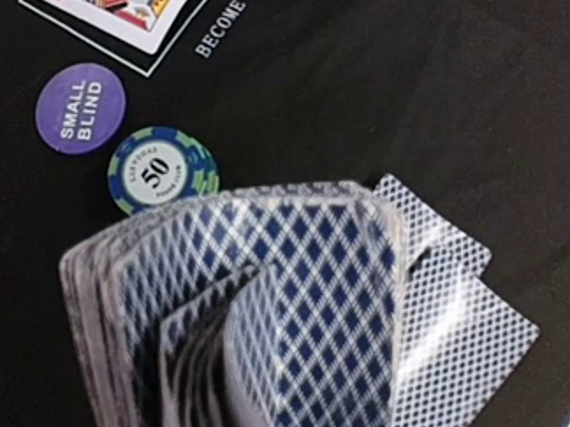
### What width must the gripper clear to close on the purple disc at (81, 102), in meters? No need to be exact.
0.05 meters.

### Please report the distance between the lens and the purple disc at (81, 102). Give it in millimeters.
281 millimeters.

